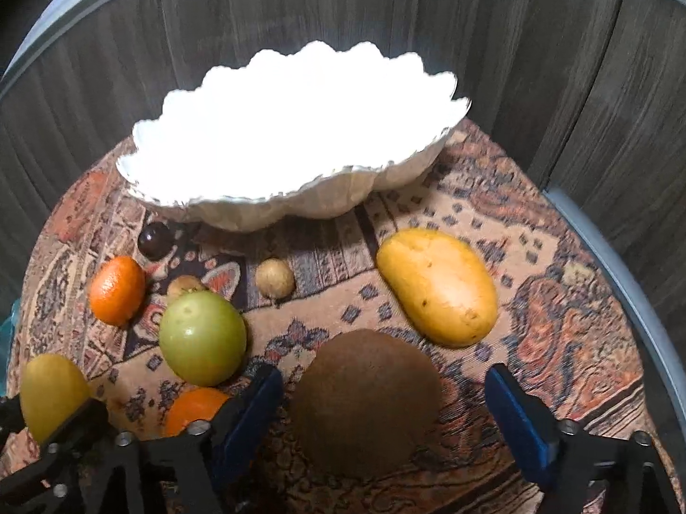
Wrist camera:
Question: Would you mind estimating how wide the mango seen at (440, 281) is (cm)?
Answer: 4.7 cm

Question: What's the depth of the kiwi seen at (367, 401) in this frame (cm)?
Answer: 9.6 cm

